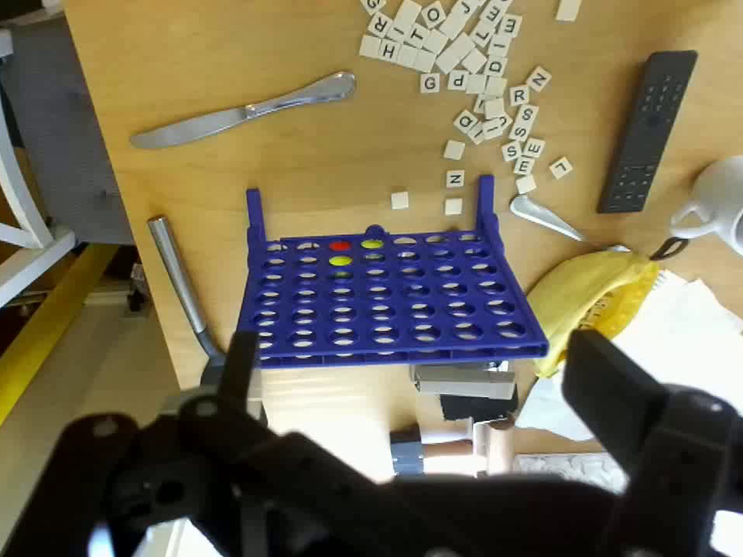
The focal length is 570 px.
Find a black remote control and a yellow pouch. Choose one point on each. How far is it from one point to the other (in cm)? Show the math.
Black remote control: pixel (648, 131), depth ≈ 58.6 cm
Yellow pouch: pixel (571, 297), depth ≈ 68.6 cm
Difference in the image plane ≈ 17.7 cm
Depth difference = 68.6 - 58.6 = 10.0 cm
Straight-line distance = √(difference in the image plane² + depth difference²) = √(17.7² + 10.0²) = 20.3 cm
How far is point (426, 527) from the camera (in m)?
0.074
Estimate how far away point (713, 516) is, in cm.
8.0
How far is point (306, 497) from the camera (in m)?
0.084
